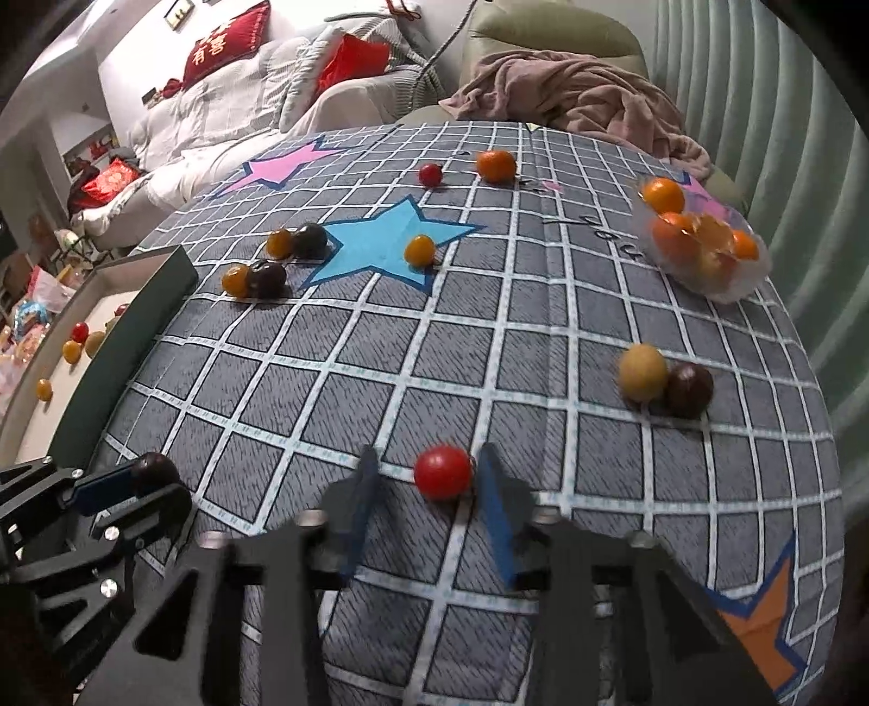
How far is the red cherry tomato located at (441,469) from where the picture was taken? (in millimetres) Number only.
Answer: 107
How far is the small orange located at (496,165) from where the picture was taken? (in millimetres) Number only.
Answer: 255
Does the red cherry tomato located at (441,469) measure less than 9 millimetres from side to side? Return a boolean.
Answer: False
